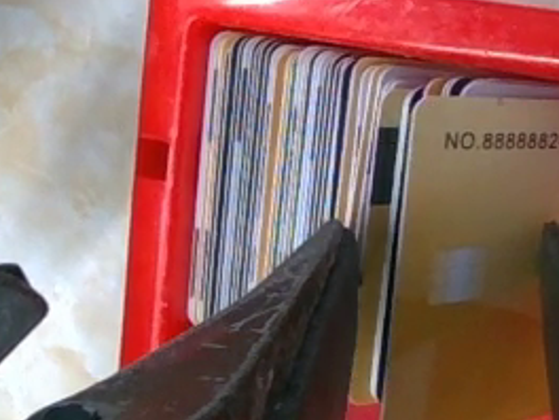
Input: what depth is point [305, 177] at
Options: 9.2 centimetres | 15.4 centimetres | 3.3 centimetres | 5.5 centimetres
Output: 15.4 centimetres
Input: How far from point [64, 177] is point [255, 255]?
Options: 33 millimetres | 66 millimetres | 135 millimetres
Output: 135 millimetres
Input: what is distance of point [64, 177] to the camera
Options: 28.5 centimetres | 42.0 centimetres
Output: 28.5 centimetres
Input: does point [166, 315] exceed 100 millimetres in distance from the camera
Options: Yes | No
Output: Yes
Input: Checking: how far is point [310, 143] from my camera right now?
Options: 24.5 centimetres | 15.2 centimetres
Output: 15.2 centimetres
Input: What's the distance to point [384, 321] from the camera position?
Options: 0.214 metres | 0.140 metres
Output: 0.140 metres
